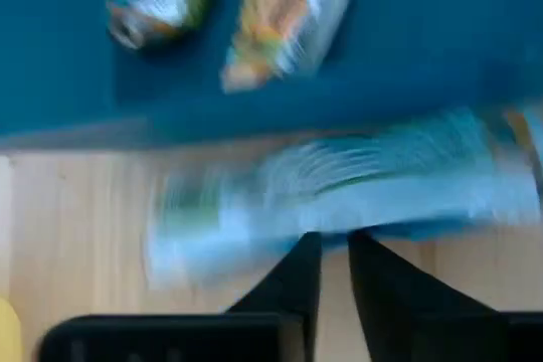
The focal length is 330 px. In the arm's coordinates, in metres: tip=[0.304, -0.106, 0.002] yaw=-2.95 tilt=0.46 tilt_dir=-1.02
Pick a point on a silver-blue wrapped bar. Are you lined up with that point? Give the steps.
Silver-blue wrapped bar: pixel (379, 186)
Spot straight below the gripper: (331, 241)
Offset right in the picture ≈ 0.016 m
Offset up in the picture ≈ 0.018 m
Picture right, in the arm's axes = (cos(yaw), sin(yaw)) = (cos(-2.95), sin(-2.95)) = (-0.982, -0.190)
Picture up, in the arm's axes = (-sin(yaw), cos(yaw)) = (0.190, -0.982)
Move = offset right × picture right + offset up × picture up = 0.016 × (-0.982, -0.190) + 0.018 × (0.190, -0.982) = (-0.012, -0.021) m
New position = tip + move = (0.304, -0.106) + (-0.012, -0.021) = (0.292, -0.127) m
Distance to move = √((-0.012)² + (-0.021)²) = 0.024 m
Lined up (within 0.02 m)? 0.024 ≥ 0.02, so no
